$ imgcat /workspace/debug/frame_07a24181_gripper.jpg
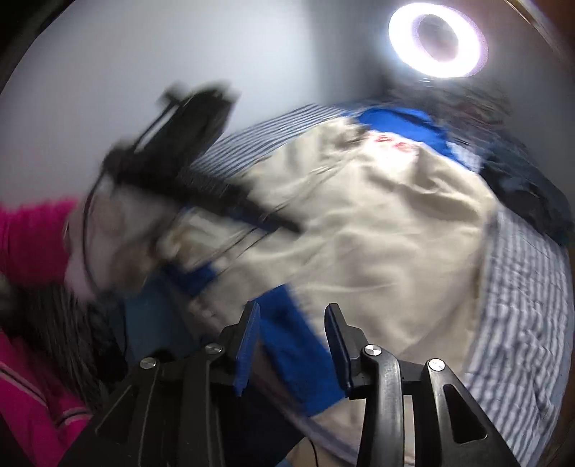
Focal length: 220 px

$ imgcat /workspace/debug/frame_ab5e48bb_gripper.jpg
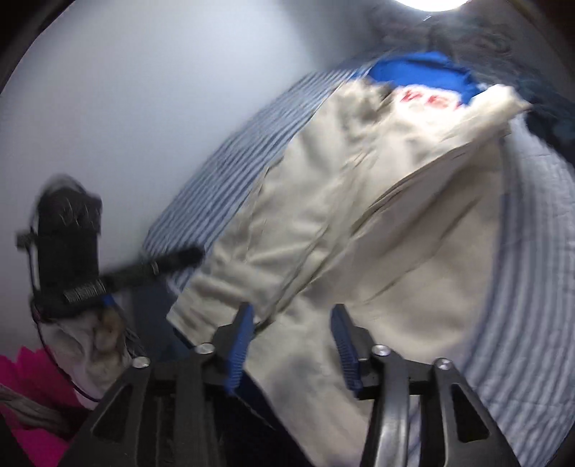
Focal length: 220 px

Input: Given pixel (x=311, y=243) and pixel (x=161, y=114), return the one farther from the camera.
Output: Pixel (x=161, y=114).
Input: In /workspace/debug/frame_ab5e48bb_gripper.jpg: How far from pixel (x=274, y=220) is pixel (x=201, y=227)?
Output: 146 millimetres.
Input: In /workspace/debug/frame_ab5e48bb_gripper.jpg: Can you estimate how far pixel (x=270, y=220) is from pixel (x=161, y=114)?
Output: 386 millimetres.
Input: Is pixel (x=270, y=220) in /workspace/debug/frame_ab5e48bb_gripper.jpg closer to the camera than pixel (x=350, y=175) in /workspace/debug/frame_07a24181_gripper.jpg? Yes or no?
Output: Yes.
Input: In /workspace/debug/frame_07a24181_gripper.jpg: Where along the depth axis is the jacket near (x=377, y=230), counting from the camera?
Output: 267 millimetres.
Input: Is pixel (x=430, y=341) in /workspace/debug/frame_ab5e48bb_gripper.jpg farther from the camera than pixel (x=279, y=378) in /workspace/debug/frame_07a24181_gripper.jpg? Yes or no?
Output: No.
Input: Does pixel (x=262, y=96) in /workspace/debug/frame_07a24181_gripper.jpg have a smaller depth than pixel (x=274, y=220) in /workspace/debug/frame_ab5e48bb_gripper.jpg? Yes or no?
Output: No.
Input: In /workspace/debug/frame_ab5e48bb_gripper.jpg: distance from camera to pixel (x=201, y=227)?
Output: 345 millimetres.
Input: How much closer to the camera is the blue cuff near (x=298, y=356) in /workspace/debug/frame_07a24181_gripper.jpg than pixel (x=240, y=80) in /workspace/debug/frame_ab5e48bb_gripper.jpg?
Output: 283 millimetres.
